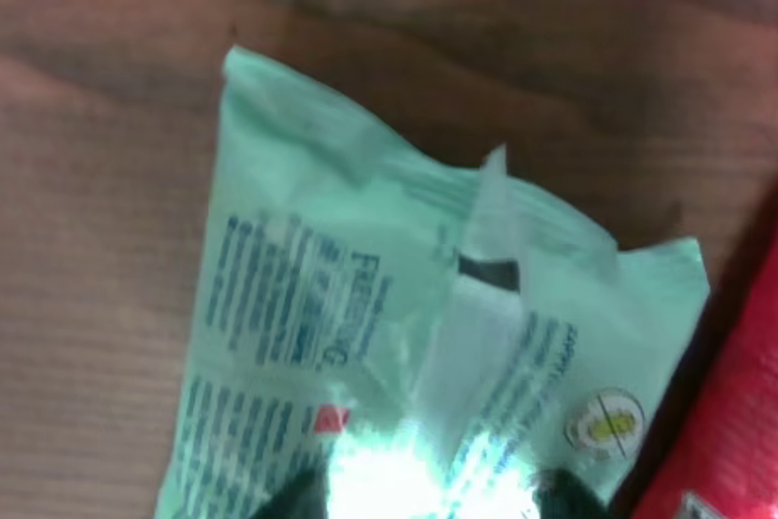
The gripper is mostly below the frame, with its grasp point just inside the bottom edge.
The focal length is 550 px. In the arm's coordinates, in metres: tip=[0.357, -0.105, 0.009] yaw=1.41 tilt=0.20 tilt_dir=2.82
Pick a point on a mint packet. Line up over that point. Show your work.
Mint packet: at (370, 345)
Going straight down, the gripper lands at: (424, 492)
Gap right in the picture ≈ -0.009 m
Gap up in the picture ≈ 0.027 m
Picture right, in the arm's axes = (cos(yaw), sin(yaw)) = (cos(1.41), sin(1.41)) = (0.160, 0.987)
Picture up, in the arm's axes = (-sin(yaw), cos(yaw)) = (-0.987, 0.160)
Move = gap right × picture right + gap up × picture up = -0.009 × (0.160, 0.987) + 0.027 × (-0.987, 0.160) = (-0.028, -0.005) m
New position = tip + move = (0.357, -0.105) + (-0.028, -0.005) = (0.329, -0.110) m
Length of the move = √((-0.028)² + (-0.005)²) = 0.028 m
Lined up before moving (within 0.02 m)? 0.028 ≥ 0.02, so no
